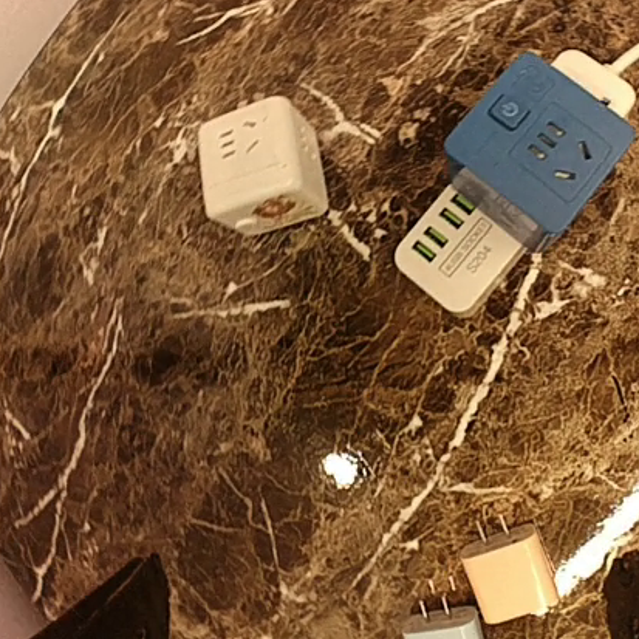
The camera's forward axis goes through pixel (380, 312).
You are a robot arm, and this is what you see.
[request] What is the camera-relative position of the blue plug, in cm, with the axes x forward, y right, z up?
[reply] (19.5, 6.1, 6.5)
